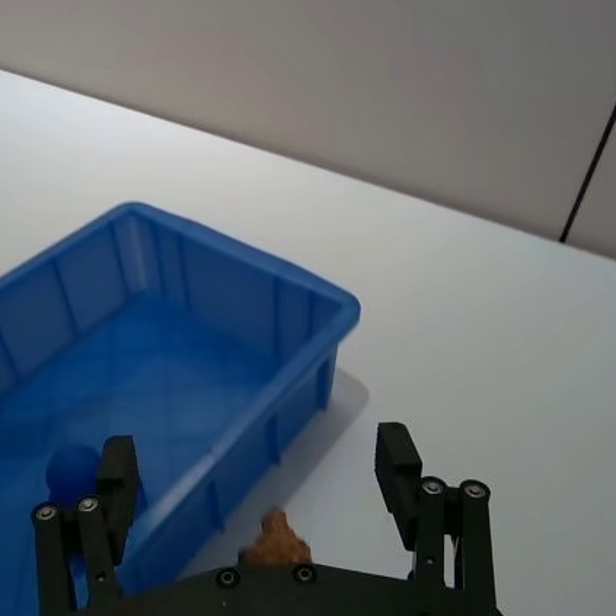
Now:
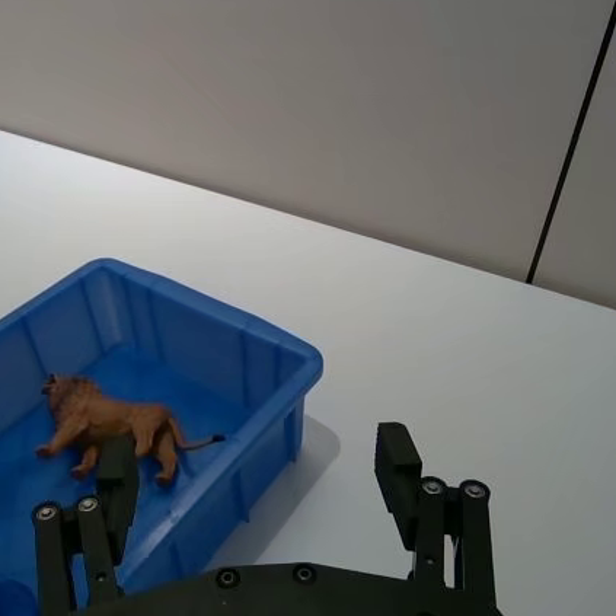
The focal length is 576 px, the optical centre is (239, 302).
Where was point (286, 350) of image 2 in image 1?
[321, 296]
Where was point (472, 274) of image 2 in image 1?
[506, 233]
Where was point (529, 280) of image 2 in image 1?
[563, 238]
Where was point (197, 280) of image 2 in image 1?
[224, 230]
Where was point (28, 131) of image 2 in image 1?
[50, 77]
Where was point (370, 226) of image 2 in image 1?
[402, 181]
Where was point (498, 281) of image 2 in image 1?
[531, 240]
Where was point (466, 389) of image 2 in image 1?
[498, 347]
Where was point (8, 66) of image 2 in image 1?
[31, 7]
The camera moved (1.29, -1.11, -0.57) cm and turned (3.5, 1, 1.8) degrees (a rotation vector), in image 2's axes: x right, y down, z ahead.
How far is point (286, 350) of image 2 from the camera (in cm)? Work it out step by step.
In image 1: (321, 296)
Lens distortion: small
Corrected for the turn = (321, 296) rotated by (-3.5, -1, -1.8) degrees = (311, 329)
Shift in x = 311 - 286 = 25 px
Pixels from centre = 311 - 239 = 72 px
Depth = (focal length · move right - pixels from centre · move ahead) / shift = (576 · 1.29 - 72 · (-0.57)) / 25 = (743.04 - (-41.04)) / 25 = 784.08 / 25 = 31.4 cm
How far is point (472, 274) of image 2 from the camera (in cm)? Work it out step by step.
In image 1: (506, 233)
Lens distortion: small
Corrected for the turn = (506, 233) rotated by (-3.5, -1, -1.8) degrees = (491, 261)
Shift in x = 491 - 472 = 19 px
Pixels from centre = 491 - 239 = 252 px
Depth = (focal length · move right - pixels from centre · move ahead) / shift = (576 · 1.29 - 252 · (-0.57)) / 19 = (743.04 - (-143.64)) / 19 = 886.68 / 19 = 46.7 cm
